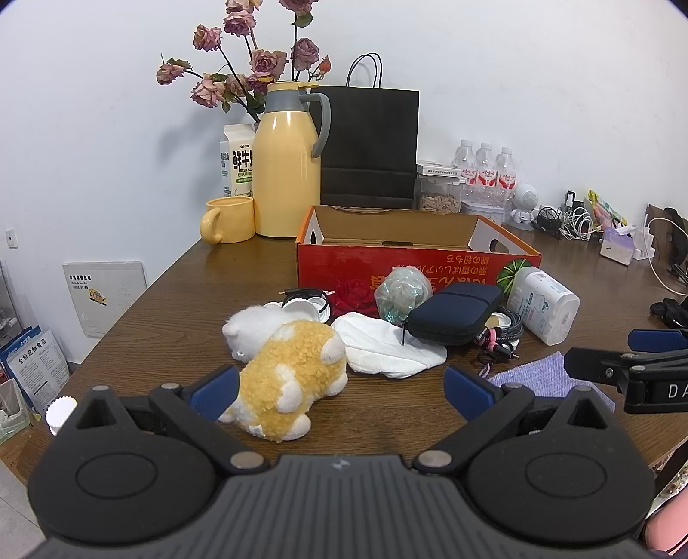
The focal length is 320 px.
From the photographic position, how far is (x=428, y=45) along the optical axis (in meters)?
0.665

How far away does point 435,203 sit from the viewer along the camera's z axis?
2.398 feet

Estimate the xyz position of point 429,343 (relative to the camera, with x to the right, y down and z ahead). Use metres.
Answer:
(0.085, 0.055, 0.304)

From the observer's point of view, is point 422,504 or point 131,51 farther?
point 131,51

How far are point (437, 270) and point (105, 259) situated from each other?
3.552 feet

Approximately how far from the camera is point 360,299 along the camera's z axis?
0.349 m

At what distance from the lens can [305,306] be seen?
0.317 meters

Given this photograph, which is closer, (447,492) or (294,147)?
(447,492)

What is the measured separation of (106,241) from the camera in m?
0.876

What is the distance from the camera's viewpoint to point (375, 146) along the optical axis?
691 millimetres

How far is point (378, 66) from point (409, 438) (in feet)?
2.748

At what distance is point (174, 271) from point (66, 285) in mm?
945

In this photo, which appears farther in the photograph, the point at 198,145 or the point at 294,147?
the point at 198,145

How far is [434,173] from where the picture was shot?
0.670 metres

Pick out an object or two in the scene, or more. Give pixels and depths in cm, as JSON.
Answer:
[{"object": "yellow mug", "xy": [225, 219], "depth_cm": 57.3}, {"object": "wooden table", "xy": [180, 292], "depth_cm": 40.8}, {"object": "yellow-and-white plush toy", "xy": [290, 374], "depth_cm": 20.6}, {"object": "yellow thermos jug", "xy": [285, 163], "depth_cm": 56.3}]

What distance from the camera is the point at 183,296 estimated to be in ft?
1.308

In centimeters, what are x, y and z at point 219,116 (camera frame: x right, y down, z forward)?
(-33.4, -46.3, 74.0)

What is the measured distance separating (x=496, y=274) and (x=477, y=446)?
0.372 m
